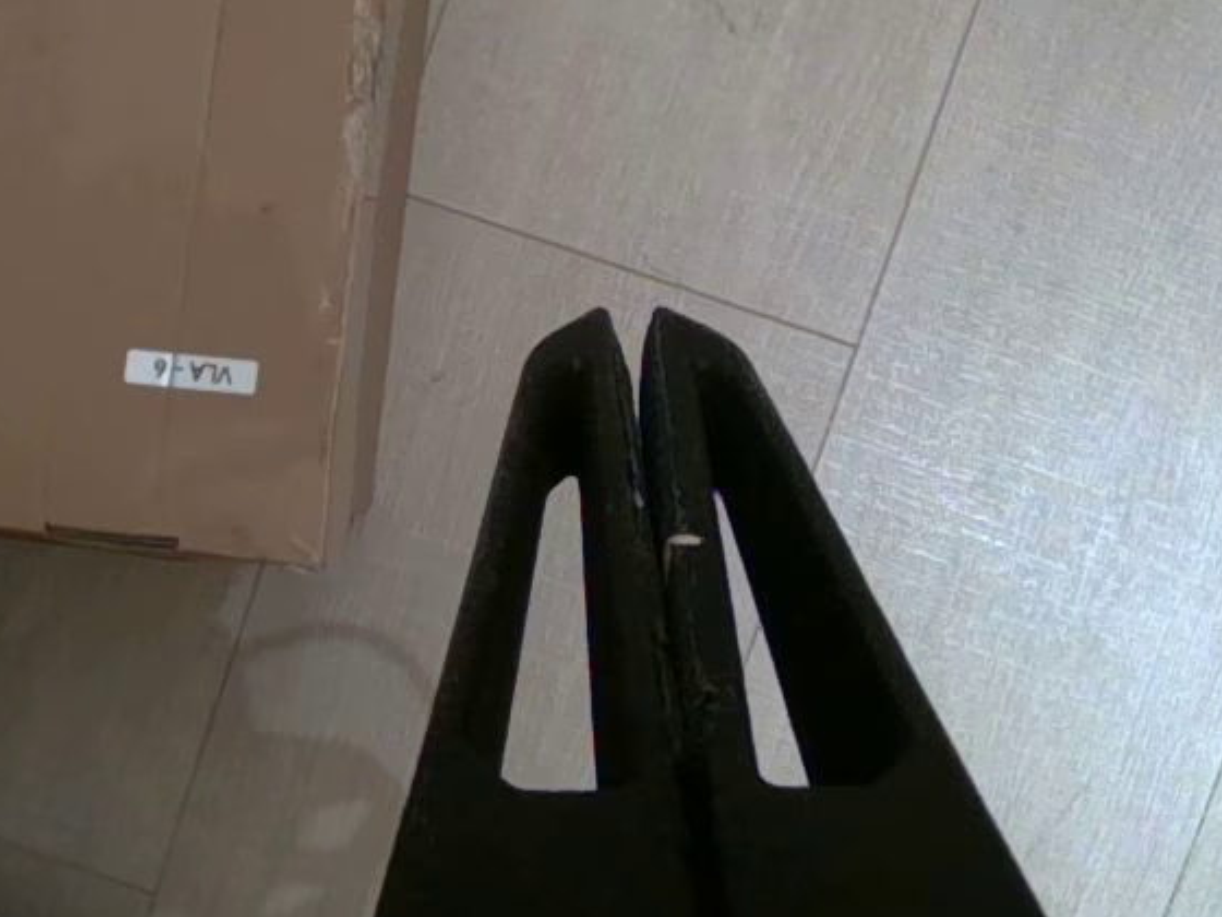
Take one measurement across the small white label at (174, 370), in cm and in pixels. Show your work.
Real span ≈ 4.2 cm
Endpoints: (125, 366), (255, 378)
Span in pixels = sqrt((255 - 125)^2 + (378 - 366)^2) = 131 px
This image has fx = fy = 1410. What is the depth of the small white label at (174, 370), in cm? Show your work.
Distance = focal length * real span / span in pixels = 1410 * 4.2 / 131 = 45.2 cm
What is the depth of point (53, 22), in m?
0.46
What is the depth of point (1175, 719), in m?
0.65
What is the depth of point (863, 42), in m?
0.62
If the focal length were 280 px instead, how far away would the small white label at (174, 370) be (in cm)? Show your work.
Distance = focal length * real span / span in pixels = 280 * 4.2 / 131 = 9.0 cm
